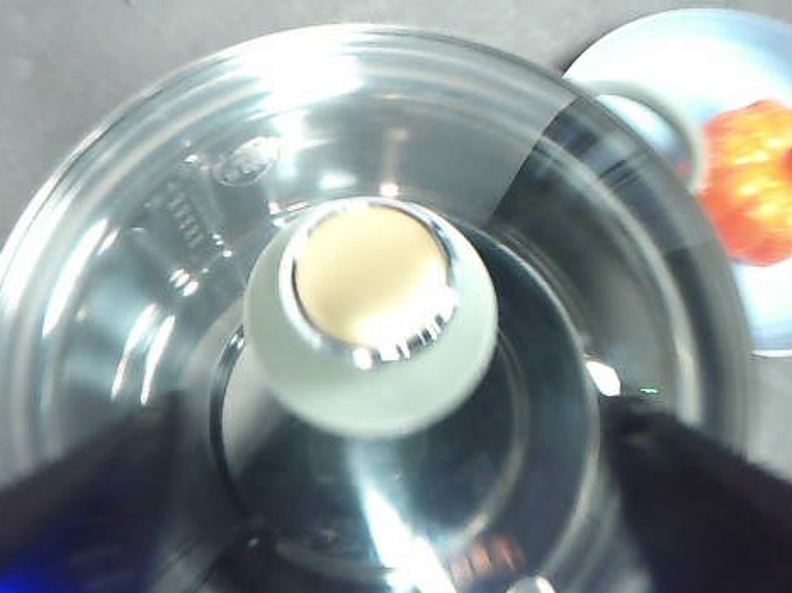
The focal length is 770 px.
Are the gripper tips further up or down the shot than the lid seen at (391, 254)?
down

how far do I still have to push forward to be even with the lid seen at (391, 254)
6.7 cm

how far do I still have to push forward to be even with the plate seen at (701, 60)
35.1 cm

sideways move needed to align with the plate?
17.9 cm right

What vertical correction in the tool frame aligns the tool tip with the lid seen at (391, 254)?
0.4 cm up

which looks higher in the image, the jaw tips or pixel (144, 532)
the jaw tips

